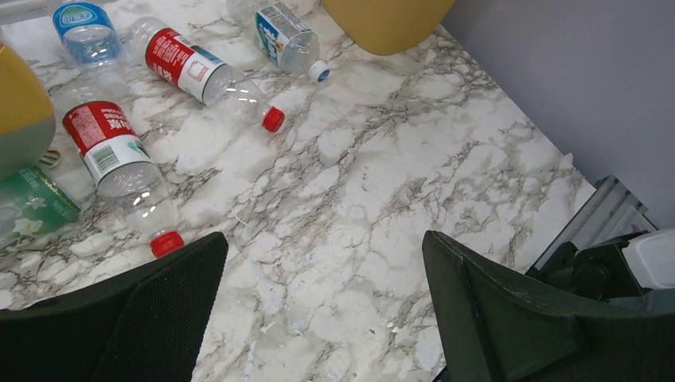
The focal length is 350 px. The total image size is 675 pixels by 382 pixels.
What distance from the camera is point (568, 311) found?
6.4cm

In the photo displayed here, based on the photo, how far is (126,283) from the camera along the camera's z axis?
0.09 meters

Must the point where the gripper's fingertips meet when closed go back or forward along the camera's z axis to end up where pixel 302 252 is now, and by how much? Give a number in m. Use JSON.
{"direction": "forward", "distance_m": 0.295}

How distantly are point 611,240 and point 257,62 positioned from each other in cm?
55.5

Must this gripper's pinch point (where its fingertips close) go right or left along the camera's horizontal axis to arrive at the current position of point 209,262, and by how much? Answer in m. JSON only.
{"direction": "left", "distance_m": 0.042}

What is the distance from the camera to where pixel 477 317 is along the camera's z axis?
96 mm

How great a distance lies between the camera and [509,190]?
1.920 ft

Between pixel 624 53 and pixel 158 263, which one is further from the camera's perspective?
pixel 624 53

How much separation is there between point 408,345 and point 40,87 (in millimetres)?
477

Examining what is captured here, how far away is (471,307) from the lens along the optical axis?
10.0cm

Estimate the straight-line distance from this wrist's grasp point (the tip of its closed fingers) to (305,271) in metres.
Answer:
0.30

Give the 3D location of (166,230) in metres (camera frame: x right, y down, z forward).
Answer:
(-0.201, 0.040, 0.396)

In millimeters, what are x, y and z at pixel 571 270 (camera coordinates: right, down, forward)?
(320, 105, 475)

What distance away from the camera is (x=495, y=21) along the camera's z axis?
684 mm

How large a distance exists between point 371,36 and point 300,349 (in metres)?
0.51

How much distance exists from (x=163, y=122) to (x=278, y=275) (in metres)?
0.26

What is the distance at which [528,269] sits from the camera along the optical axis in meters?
0.53

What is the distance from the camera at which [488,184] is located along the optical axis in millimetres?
578

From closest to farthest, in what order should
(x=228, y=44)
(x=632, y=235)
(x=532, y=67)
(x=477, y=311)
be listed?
1. (x=477, y=311)
2. (x=632, y=235)
3. (x=228, y=44)
4. (x=532, y=67)

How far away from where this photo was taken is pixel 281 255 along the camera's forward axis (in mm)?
436

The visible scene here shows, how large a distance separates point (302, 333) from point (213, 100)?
0.32 m

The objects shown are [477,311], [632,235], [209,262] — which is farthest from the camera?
[632,235]

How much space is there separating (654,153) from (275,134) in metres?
0.65

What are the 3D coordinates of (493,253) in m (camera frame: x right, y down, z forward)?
(0.233, 0.089, 0.524)

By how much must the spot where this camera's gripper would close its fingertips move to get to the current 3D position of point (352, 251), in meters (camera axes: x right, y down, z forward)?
(0.023, 0.056, 0.315)

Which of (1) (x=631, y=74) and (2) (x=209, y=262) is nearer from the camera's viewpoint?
(2) (x=209, y=262)

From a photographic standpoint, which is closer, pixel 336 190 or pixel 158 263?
pixel 158 263
